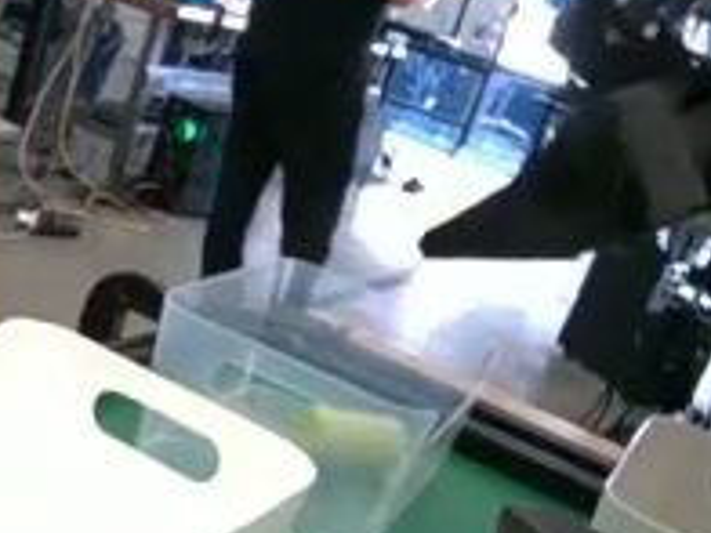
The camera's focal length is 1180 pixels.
Query: is point (81, 353) closer than 0.2 m to the camera
(A) Yes
(B) No
Result: B
Query: the depth at point (440, 436)?
(A) 1.34 m
(B) 0.61 m
Result: B
Query: Please report the distance between the lens and point (85, 226).
(A) 2.47 m
(B) 3.77 m
Result: B
